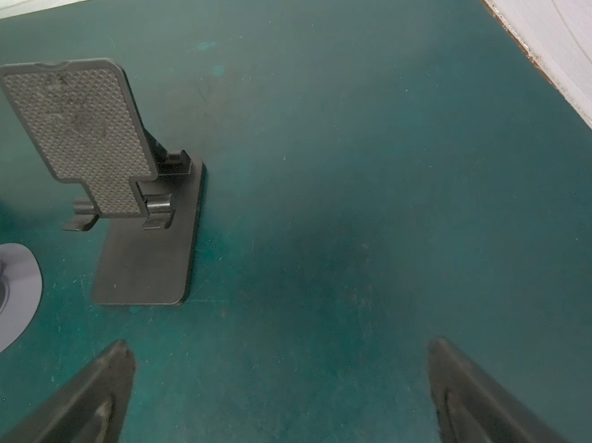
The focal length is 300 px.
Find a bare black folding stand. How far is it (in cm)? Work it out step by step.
Location: (73, 101)
Endpoints: (74, 61), (178, 302)
Apparent size = √((178 - 74)² + (302 - 61)²) = 262 px
Physical size ≈ 15.4 cm
Depth = focal length × physical size / apparent size = 300 × 15.4 / 262 = 17.6 cm
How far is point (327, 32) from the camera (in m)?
0.333
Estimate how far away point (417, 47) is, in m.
0.312
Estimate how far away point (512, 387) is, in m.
0.180
